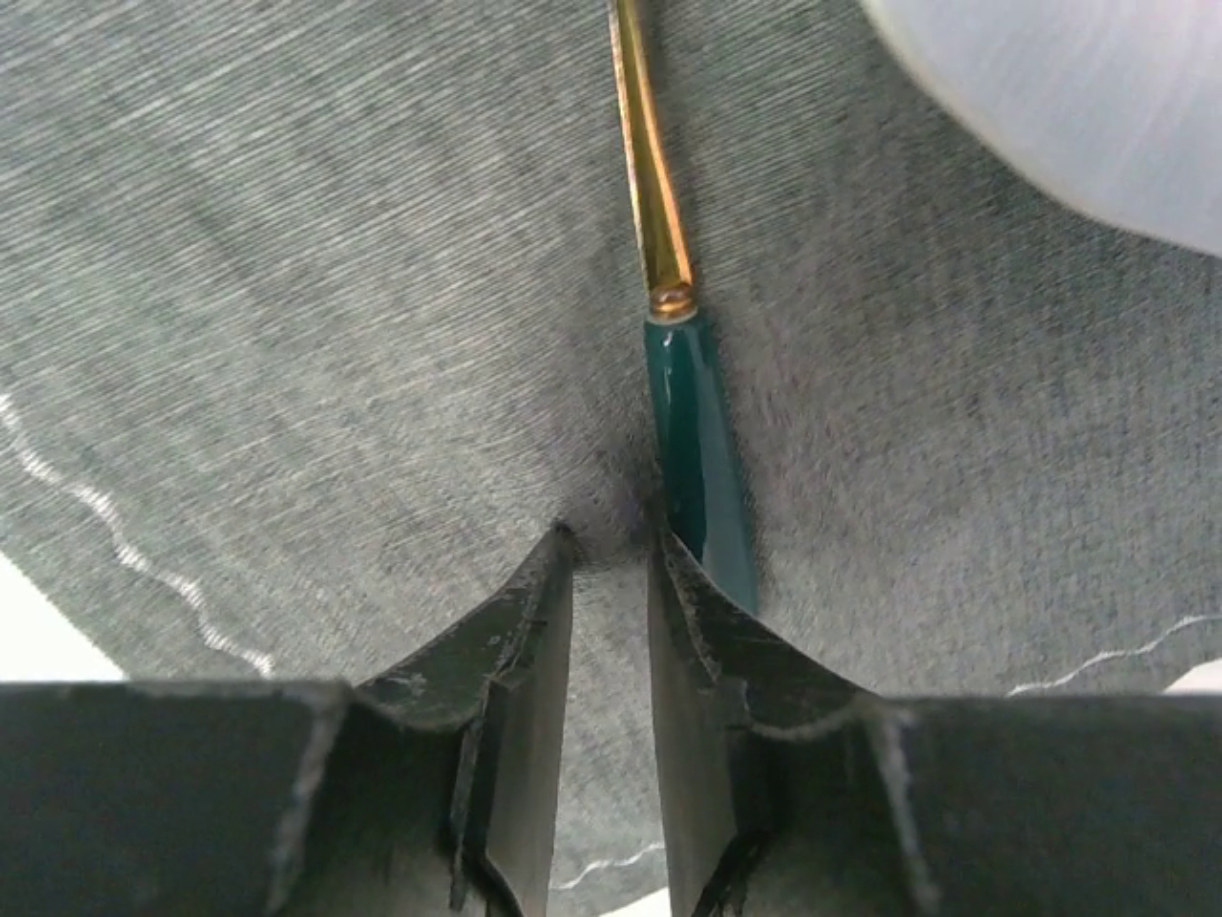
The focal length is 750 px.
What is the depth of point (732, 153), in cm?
12.0
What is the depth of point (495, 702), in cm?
7.0
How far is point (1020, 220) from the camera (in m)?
0.13
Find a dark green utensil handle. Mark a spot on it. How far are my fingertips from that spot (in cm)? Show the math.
Where the fingertips would meet: pixel (607, 542), depth ≈ 14.9 cm
Dark green utensil handle: pixel (701, 478), depth ≈ 14.7 cm
Forward = object depth - fingertip depth = 14.7 - 14.9 = -0.2 cm
Right of the fingertips ≈ 1.8 cm
Down from the fingertips ≈ -1.3 cm
Straight-line distance = sqrt(forward^2 + right^2 + down^2) = sqrt((-0.2)^2 + 1.8^2 + (-1.3)^2) = 2.2 cm
